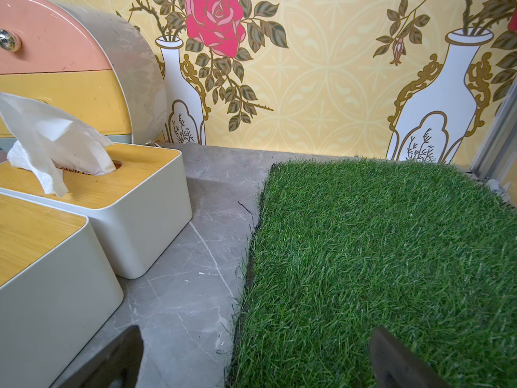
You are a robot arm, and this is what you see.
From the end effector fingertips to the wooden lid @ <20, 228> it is 0.22 m.
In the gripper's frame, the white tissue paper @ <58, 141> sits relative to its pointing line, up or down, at 0.04 m up.
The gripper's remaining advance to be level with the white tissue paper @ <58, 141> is 0.15 m.
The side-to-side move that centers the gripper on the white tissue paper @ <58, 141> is 0.18 m left.
